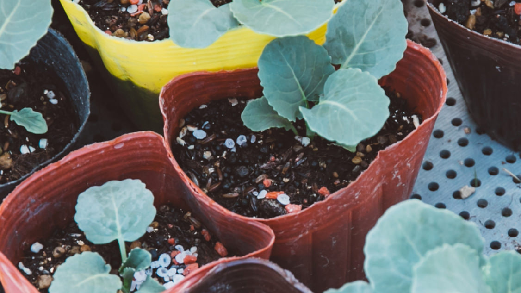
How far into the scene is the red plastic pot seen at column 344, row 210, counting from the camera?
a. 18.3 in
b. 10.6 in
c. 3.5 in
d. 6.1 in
a
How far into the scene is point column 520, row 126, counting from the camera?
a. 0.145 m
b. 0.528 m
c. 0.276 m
b
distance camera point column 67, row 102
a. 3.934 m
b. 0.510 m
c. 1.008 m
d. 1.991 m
b
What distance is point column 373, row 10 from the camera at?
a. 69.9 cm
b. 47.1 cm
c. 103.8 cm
b
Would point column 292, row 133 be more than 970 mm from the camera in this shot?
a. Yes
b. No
b
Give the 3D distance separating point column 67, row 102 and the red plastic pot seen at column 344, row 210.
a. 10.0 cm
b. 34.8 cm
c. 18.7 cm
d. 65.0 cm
a
